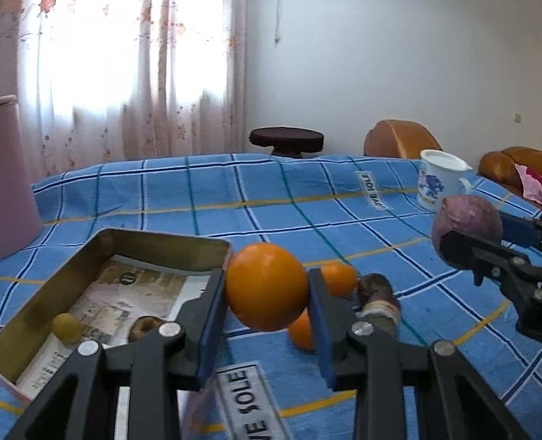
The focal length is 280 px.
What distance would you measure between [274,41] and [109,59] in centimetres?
174.5

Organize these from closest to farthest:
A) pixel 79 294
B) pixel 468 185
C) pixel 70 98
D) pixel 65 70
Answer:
pixel 79 294 < pixel 468 185 < pixel 65 70 < pixel 70 98

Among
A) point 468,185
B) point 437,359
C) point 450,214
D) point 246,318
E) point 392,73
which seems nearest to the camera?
point 437,359

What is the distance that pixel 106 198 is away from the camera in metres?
0.38

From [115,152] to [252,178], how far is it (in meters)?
1.03

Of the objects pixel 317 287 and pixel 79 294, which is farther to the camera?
pixel 79 294

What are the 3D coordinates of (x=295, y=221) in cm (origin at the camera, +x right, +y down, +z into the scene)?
(3.4, 0.3, 39.0)

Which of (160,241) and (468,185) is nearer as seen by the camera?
(160,241)

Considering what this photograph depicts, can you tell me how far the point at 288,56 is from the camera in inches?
88.68

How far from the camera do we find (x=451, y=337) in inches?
7.72

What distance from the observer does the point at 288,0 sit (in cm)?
199.4

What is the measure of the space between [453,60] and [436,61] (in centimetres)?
19.1

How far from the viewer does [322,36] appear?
2098mm

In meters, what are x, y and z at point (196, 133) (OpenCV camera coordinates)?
(-0.524, -0.604, 1.827)

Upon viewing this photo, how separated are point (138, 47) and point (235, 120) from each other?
1.32 m

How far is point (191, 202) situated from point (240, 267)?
326 mm

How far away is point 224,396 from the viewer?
0.16 metres

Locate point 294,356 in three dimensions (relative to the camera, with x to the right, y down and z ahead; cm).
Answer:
(1.8, 10.4, 19.2)

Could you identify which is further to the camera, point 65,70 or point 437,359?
point 65,70

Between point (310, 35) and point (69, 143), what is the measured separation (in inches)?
86.98

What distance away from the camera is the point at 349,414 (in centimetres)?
14.4

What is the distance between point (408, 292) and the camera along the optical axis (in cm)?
25.7

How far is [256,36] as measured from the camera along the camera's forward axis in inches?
86.79
